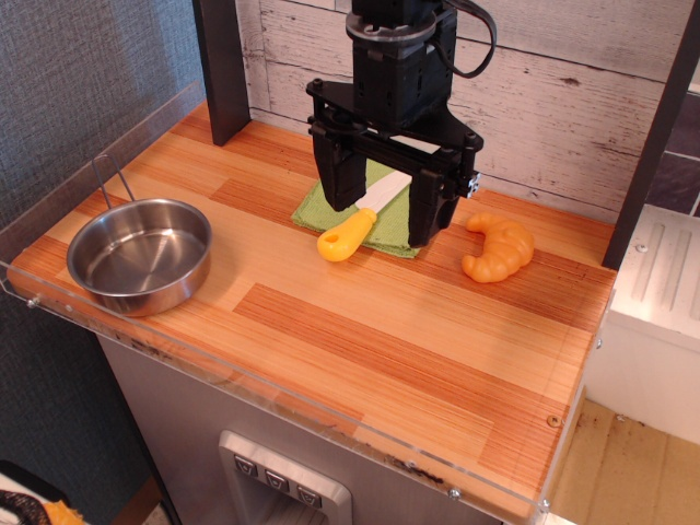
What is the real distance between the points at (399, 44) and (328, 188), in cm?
10.4
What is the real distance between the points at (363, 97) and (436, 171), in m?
0.049
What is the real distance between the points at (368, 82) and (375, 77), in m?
0.006
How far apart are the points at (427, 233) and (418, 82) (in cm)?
7.4
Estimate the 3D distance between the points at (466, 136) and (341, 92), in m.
0.074
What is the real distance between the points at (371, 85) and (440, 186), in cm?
5.7
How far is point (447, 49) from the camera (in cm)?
31.6
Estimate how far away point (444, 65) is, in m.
0.319
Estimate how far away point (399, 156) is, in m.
0.329
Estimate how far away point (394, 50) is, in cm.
28.8
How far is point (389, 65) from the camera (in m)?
0.294
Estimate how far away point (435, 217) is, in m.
0.325
